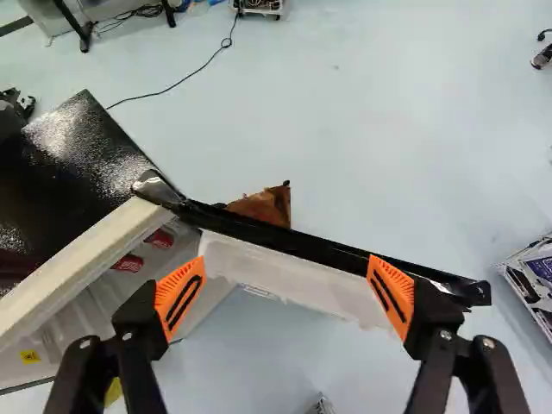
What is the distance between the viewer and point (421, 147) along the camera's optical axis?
4.514ft

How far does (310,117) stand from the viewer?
4.959 feet

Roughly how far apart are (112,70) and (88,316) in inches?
88.86

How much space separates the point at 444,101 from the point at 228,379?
2.24 meters

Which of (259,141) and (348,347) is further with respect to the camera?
(259,141)

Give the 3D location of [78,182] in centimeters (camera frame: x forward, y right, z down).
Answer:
(37.0, -37.6, -6.2)

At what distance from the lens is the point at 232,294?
101.8 centimetres

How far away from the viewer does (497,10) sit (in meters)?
2.08

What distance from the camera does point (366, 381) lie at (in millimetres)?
880

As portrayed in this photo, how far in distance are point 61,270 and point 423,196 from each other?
1511mm

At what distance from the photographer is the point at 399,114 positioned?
4.907 feet

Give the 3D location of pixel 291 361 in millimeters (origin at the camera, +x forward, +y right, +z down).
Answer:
(913, 30, 647)

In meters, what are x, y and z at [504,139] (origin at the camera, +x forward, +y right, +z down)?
(1.384, 1.528, -0.534)

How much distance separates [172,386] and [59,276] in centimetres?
87.3

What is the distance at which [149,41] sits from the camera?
1.96 m

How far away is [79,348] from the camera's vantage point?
0.10 metres

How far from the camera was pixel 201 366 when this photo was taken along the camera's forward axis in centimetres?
90.2

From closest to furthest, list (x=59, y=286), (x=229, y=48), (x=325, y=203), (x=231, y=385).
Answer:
(x=59, y=286) → (x=231, y=385) → (x=325, y=203) → (x=229, y=48)

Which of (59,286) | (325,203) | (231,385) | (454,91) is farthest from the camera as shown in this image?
(454,91)

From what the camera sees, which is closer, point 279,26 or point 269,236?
point 269,236

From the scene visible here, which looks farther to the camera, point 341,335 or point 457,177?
point 457,177

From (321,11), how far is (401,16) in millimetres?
808

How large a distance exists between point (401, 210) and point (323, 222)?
470mm
